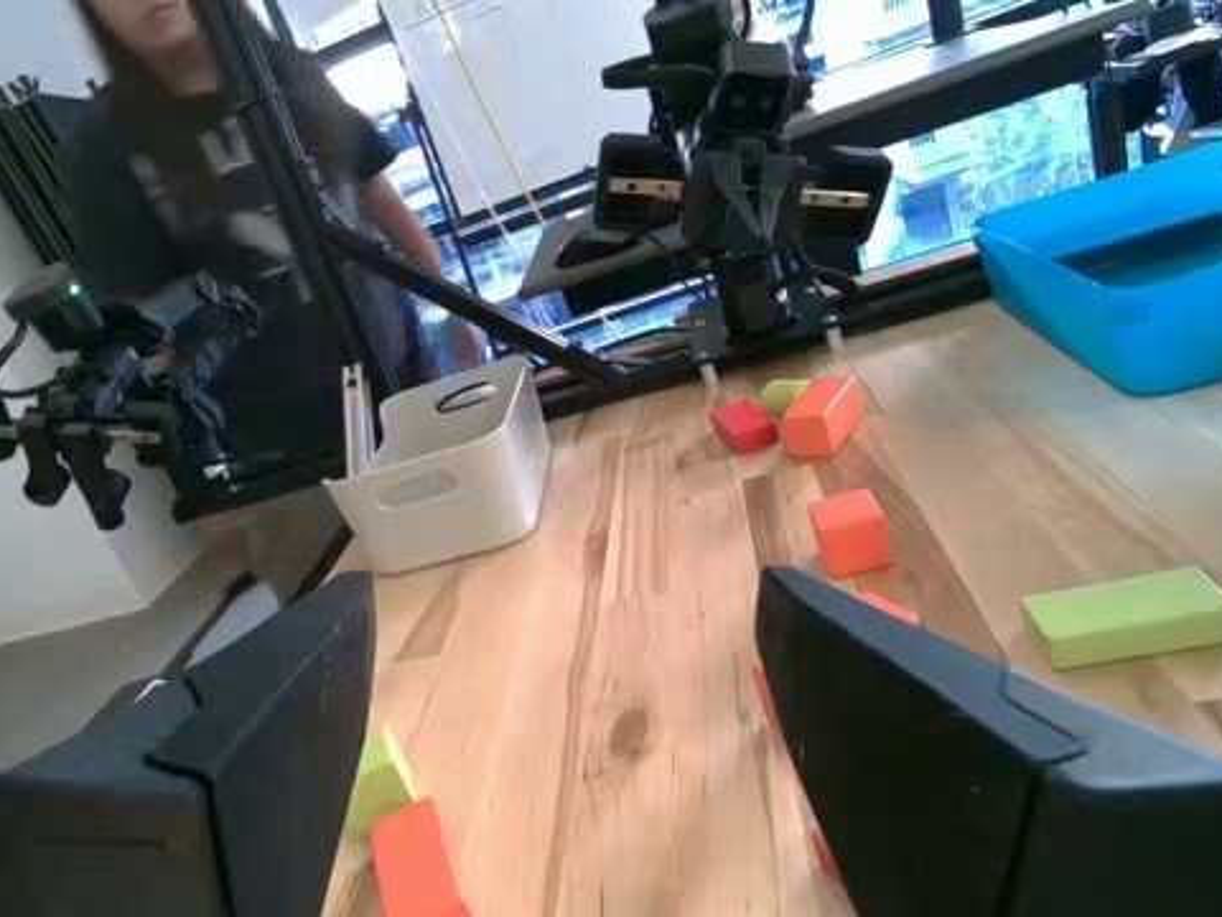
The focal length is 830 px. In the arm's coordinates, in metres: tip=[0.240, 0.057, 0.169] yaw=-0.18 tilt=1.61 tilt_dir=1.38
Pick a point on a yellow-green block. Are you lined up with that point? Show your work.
Yellow-green block: at (1162, 612)
Spot straight below the gripper: below the picture
Error right in the picture ≈ 0.187 m
Error up in the picture ≈ 0.168 m
Picture right, in the arm's axes = (cos(yaw), sin(yaw)) = (cos(-0.18), sin(-0.18)) = (0.984, -0.179)
Picture up, in the arm's axes = (-sin(yaw), cos(yaw)) = (0.179, 0.984)
Move = error right * picture right + error up * picture up = 0.187 * (0.984, -0.179) + 0.168 * (0.179, 0.984) = (0.214, 0.132) m
Goal = tip + move = (0.240, 0.057) + (0.214, 0.132) = (0.454, 0.189) m
Distance to move = sqrt(0.214^2 + 0.132^2) = 0.251 m
Lined up (within 0.02 m)? 0.251 >= 0.02, so no
